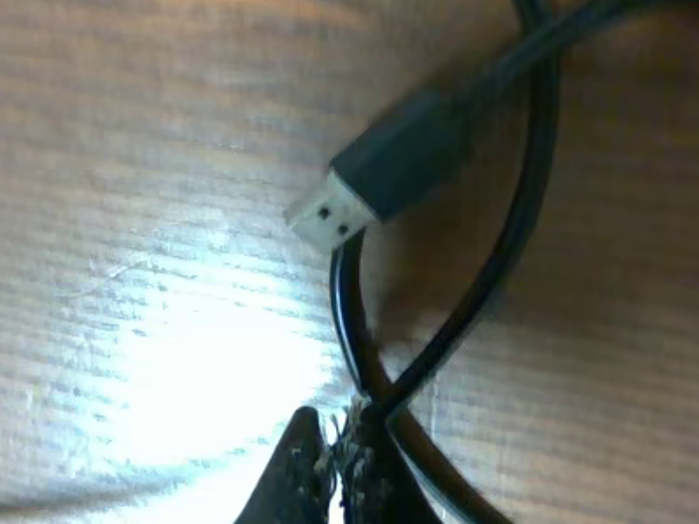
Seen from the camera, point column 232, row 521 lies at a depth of 13 cm.
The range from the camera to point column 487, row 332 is 12 cm.
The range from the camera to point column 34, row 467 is 14 cm.
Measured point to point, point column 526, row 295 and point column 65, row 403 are 11 cm apart.
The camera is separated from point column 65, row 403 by 13 cm.
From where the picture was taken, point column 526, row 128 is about 11 cm away.
